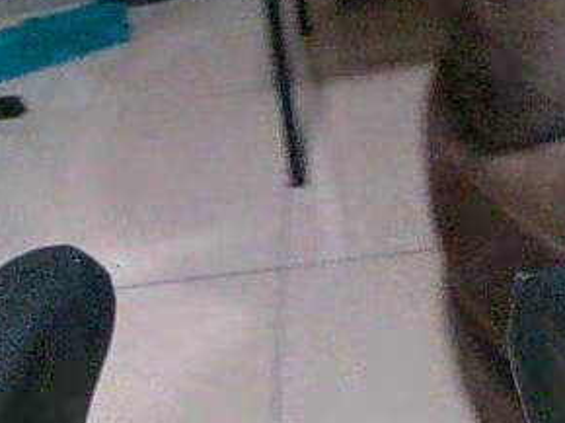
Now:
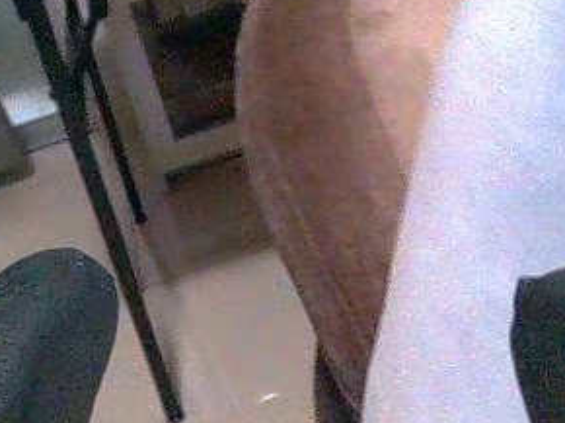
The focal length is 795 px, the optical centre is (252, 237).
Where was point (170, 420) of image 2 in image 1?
[293, 184]
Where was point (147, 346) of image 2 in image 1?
[281, 93]
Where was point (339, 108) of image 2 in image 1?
out of view
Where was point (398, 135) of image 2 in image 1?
out of view
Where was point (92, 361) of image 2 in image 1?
on the gripper
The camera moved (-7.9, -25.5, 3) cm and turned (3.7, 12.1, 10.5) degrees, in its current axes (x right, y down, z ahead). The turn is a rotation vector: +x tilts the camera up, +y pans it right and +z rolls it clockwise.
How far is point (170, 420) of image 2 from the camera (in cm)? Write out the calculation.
In image 1: (293, 184)
Lens distortion: small
With the camera's turn undone = (293, 184) rotated by (-3.7, -12.1, -10.5) degrees = (119, 244)
Disparity in y = 244 − 420 = -176 px
Pixels from centre = 244 − 237 = 7 px
Depth = (focal length × move down − pixels from centre × move ahead) ÷ disparity = (795 × (-25.5) − 7 × 3) ÷ (-176) = (-20272.5 − 21) ÷ (-176) = -20293.5 ÷ (-176) = 115.3 cm
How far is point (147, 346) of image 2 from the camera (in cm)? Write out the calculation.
In image 1: (281, 93)
Lens distortion: small
With the camera's turn undone = (281, 93) rotated by (-3.7, -12.1, -10.5) degrees = (91, 156)
Disparity in y = 156 − 346 = -190 px
Pixels from centre = 156 − 237 = -81 px
Depth = (focal length × move down − pixels from centre × move ahead) ÷ disparity = (795 × (-25.5) − (-81) × 3) ÷ (-190) = (-20272.5 − (-243)) ÷ (-190) = -20029.5 ÷ (-190) = 105.4 cm
